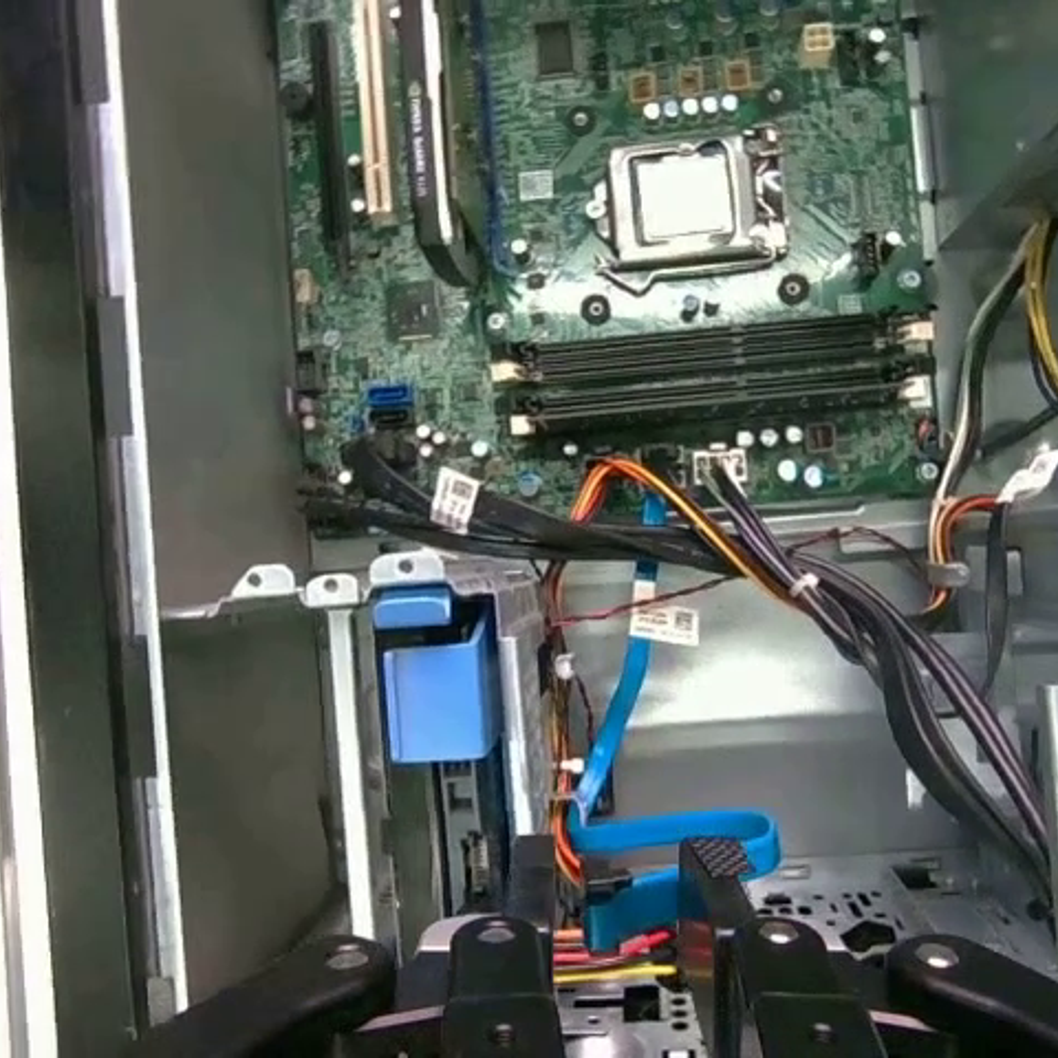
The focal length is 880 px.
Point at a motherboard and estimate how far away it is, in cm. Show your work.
Position in the image: (598, 225)
Edges: (293, 257), (919, 245)
Apparent span = √((919 - 293)² + (257 - 245)²) = 626 px
Real span ≈ 24.4 cm
Distance from the camera = focal length · real span / apparent span = 880 · 24.4 / 626 = 34.3 cm
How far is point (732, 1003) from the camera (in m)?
0.110
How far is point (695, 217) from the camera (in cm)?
33.1
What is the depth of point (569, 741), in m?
0.291
